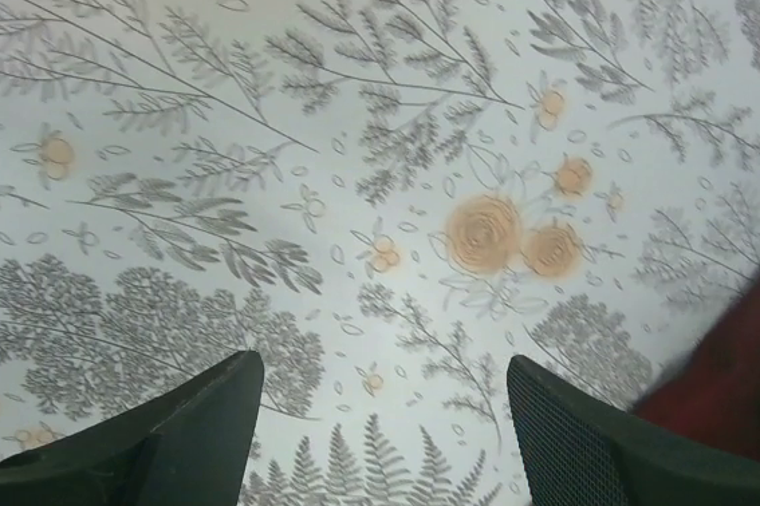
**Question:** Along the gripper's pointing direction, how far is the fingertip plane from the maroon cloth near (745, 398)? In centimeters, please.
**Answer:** 8.3 centimeters

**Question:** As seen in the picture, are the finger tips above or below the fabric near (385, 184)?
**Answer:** Below

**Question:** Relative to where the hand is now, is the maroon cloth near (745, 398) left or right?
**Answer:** Right

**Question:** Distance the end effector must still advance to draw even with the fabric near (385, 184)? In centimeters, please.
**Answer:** 11.8 centimeters

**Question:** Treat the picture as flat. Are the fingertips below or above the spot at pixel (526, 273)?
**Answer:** Below

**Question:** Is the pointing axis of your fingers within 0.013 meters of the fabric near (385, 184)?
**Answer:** No

